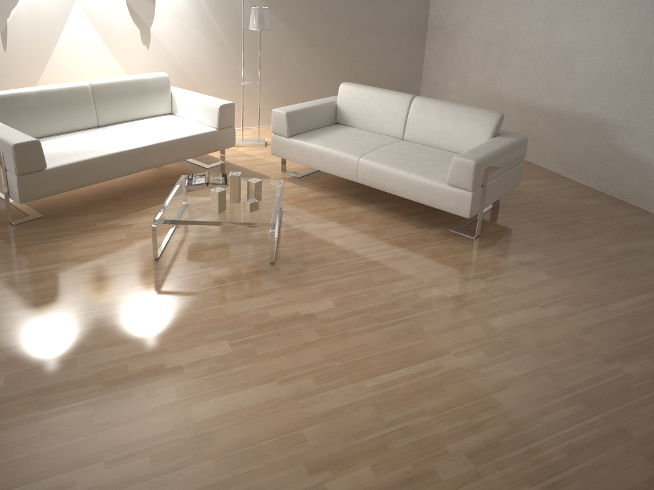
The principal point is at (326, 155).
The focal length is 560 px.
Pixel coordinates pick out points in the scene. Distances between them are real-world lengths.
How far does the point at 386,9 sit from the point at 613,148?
2890mm

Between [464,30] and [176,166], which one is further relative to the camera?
[464,30]

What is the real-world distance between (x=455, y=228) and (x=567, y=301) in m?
0.96

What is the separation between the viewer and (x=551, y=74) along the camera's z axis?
5062 millimetres

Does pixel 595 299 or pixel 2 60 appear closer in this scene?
pixel 595 299

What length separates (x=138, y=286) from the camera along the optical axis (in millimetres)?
2978

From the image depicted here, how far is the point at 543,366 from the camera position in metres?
2.53

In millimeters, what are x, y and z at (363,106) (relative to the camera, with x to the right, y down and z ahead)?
(307, -413, 4675)

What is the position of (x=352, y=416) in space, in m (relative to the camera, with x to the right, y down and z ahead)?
(0.10, 1.02, 2.18)

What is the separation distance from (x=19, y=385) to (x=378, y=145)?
279cm

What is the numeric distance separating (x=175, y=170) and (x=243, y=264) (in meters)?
1.71

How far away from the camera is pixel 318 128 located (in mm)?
4713

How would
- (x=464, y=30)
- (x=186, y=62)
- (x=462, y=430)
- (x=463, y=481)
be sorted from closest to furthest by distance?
(x=463, y=481)
(x=462, y=430)
(x=186, y=62)
(x=464, y=30)

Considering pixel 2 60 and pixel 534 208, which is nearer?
pixel 534 208

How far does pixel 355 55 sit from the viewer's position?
6.32m

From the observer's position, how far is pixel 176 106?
4848 mm

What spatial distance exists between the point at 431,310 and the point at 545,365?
60 centimetres

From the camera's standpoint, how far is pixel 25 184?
3.43 meters

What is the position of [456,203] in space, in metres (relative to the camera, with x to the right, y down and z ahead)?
(0.83, 0.31, 3.60)

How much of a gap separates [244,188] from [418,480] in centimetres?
218

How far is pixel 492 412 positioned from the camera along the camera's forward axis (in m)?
2.24

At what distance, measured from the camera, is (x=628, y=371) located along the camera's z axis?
8.27 feet

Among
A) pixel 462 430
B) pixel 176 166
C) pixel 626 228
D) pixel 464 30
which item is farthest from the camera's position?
pixel 464 30
